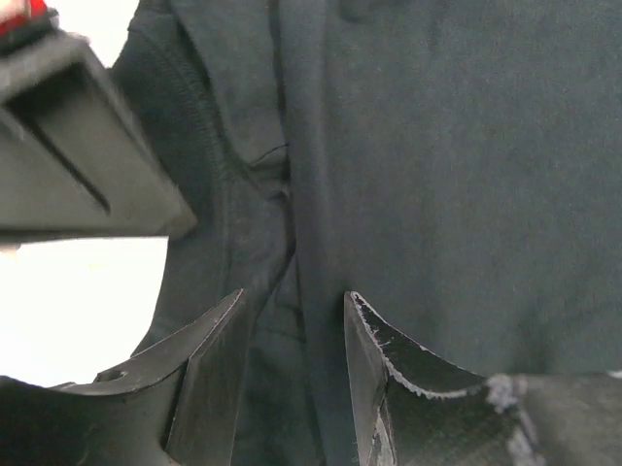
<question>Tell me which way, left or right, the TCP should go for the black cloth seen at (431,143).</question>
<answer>right</answer>
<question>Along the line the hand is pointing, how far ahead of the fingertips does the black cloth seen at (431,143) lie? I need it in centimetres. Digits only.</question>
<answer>5.3</answer>
